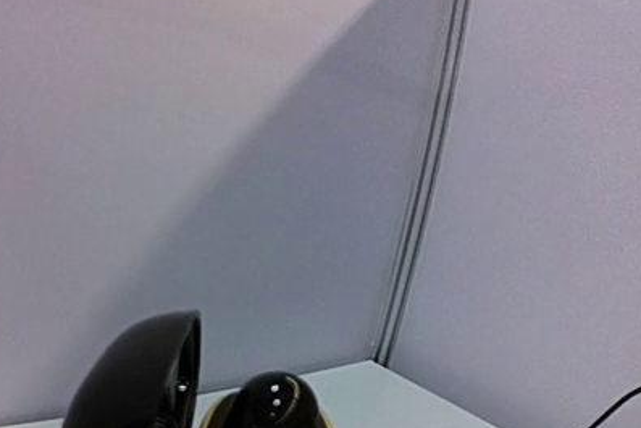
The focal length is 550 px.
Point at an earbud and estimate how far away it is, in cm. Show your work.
Pixel: (272, 414)
Endpoints: (228, 414), (318, 414)
Span in pixels = 318 - 228 = 90 px
True span ≈ 1.3 cm
Distance from the camera = focal length × true span / span in pixels = 550 × 1.3 / 90 = 7.9 cm
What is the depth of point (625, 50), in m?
0.67
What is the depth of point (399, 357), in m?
1.06
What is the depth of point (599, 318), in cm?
74.9
